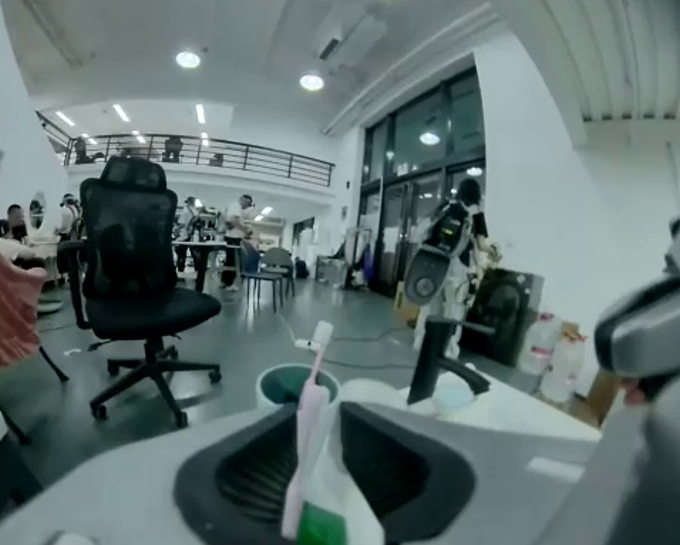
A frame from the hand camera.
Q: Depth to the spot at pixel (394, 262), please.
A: About 4.483m.
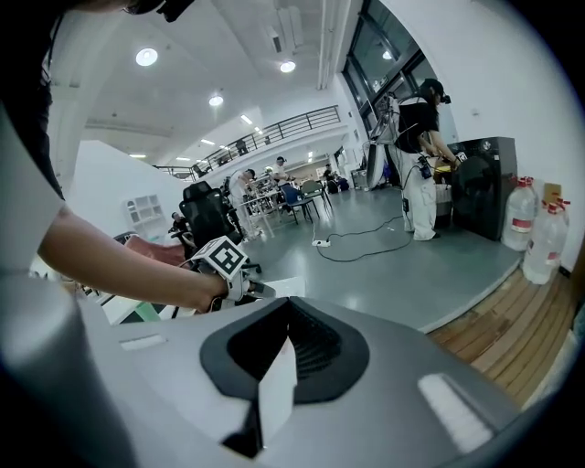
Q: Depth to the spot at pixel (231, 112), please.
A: About 4.907m.
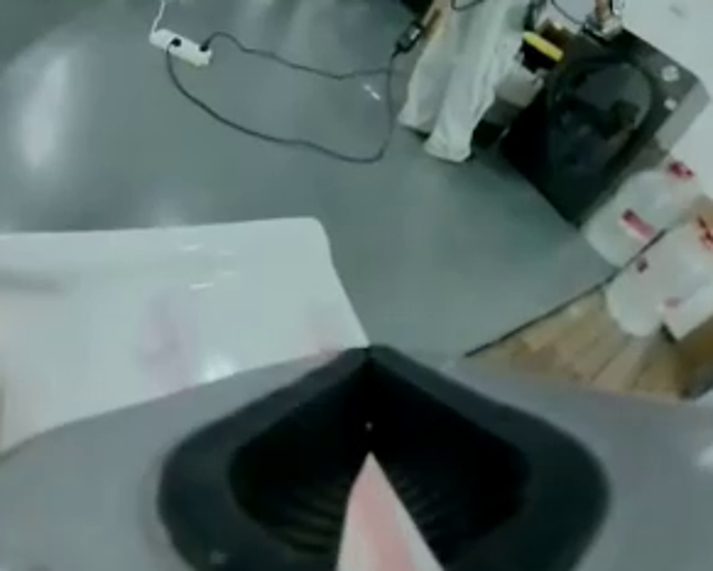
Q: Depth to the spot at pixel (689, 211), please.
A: About 1.397m.
